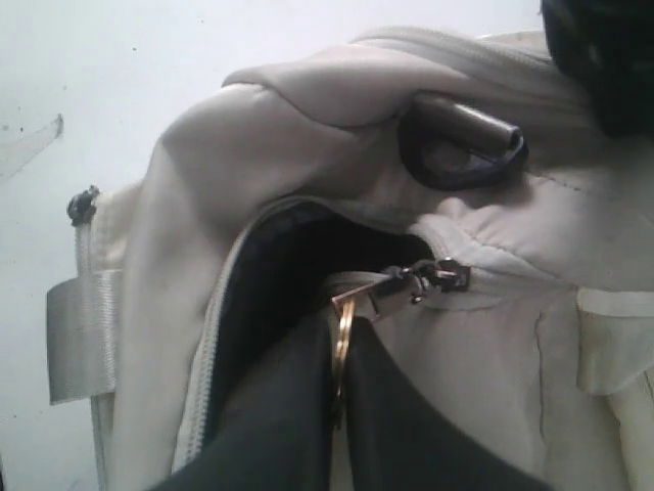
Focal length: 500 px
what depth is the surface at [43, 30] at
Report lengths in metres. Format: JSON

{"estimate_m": 0.340}

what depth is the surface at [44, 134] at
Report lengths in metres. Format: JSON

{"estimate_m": 0.324}

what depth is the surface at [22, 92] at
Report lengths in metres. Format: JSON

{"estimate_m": 0.328}

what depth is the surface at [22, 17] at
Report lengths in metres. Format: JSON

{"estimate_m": 0.341}

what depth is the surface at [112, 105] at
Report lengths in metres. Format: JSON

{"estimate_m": 0.332}

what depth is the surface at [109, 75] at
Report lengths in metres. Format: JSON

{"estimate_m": 0.337}

